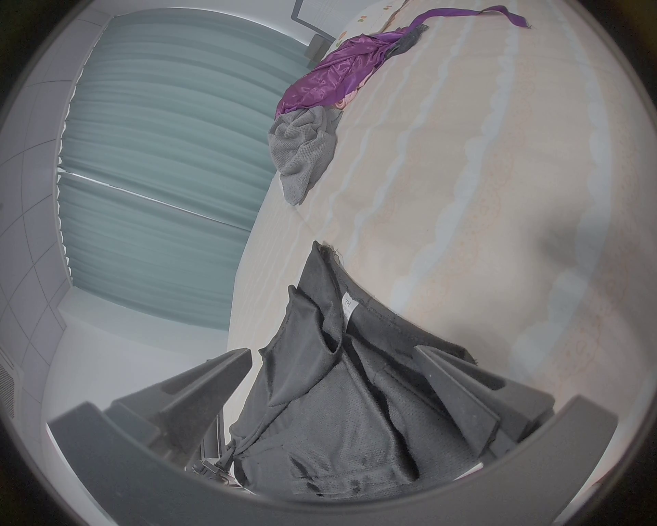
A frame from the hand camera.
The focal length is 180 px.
Estimate the distance between the camera and point (291, 100). A rough figure will do. Answer in a sentence. Relative to the camera, point (291, 100) sits at a depth of 30 centimeters.
From where this photo was taken, how far away is point (218, 196)? A rough figure will do. Answer in a sentence. Along the camera's viewing axis, point (218, 196) is 135 centimeters out.
does the camera sit more than 10 centimeters from point (286, 148) Yes
